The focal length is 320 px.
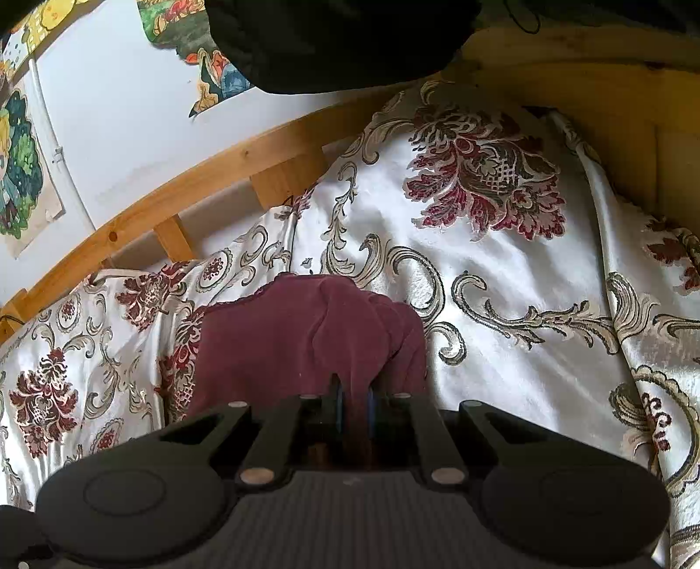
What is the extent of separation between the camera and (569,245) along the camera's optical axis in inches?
7.70

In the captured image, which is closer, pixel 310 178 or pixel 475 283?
pixel 475 283

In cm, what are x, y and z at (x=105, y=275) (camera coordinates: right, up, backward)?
(-45.5, 5.0, -46.5)

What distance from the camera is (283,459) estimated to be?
0.06 metres

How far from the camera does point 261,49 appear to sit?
0.19 meters

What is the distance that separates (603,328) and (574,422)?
0.235 ft

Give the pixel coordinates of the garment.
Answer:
[280,342]

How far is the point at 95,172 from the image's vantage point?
43.6cm

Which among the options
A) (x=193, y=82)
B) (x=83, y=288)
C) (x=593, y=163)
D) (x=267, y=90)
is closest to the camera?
(x=593, y=163)

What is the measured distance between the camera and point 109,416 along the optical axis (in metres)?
0.31

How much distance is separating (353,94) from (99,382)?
1.906ft

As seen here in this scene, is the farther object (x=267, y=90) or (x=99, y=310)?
(x=99, y=310)

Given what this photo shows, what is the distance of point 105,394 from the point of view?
0.33 metres

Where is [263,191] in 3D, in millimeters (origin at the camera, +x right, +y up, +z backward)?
(-137, 169, -460)

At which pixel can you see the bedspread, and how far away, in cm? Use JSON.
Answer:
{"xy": [502, 280], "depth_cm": 20.5}

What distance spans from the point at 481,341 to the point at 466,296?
0.04 metres

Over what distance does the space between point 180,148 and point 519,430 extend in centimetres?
59.6

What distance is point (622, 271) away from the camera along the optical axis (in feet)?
0.51

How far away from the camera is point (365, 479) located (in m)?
0.06
